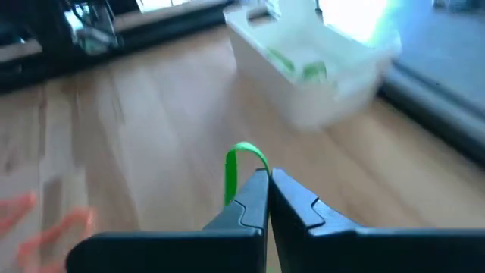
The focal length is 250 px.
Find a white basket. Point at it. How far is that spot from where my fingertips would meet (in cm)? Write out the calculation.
Where the fingertips would meet: pixel (270, 178), depth ≈ 10.9 cm
White basket: pixel (312, 103), depth ≈ 25.7 cm
Forward = object depth − fingertip depth = 25.7 − 10.9 = 14.8 cm
Right of the fingertips ≈ 5.8 cm
Down from the fingertips ≈ -5.3 cm
Straight-line distance = √(forward² + right² + down²) = √(14.8² + 5.8² + (-5.3)²) = 16.8 cm
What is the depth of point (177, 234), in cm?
3.5
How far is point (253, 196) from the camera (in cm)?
7.5
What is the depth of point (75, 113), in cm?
34.6
